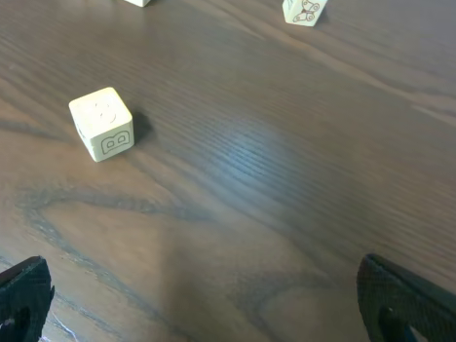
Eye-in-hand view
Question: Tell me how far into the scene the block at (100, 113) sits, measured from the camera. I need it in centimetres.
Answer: 19.0 cm

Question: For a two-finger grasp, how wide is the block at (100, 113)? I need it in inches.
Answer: 1.3 in

